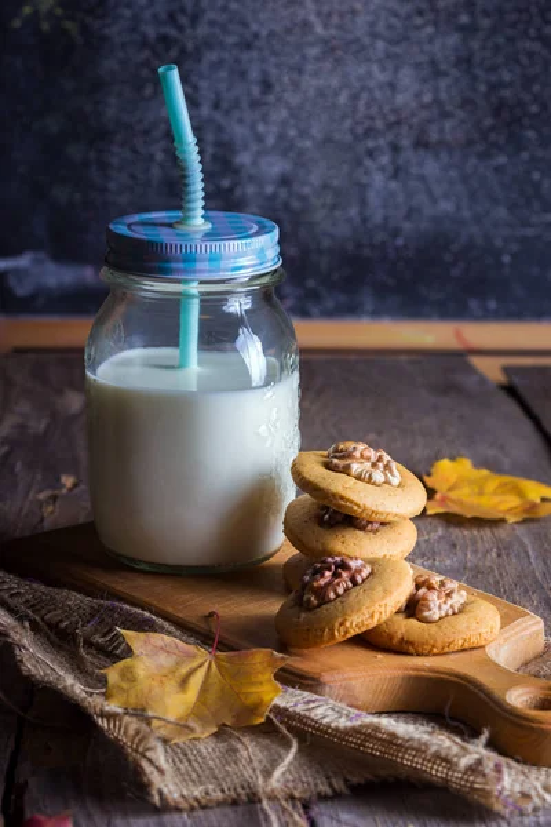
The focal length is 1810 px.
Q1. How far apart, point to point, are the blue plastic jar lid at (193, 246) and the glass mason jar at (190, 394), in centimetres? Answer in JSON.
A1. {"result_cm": 5.8}

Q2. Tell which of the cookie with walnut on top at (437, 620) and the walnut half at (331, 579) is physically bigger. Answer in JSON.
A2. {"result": "cookie with walnut on top"}

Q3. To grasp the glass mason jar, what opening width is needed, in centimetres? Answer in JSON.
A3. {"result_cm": 8.3}

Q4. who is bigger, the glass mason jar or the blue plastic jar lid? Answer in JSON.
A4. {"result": "glass mason jar"}

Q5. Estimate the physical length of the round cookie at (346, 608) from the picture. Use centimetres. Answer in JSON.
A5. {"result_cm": 5.1}

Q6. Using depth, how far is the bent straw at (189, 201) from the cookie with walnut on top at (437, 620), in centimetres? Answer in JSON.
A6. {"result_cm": 19.4}

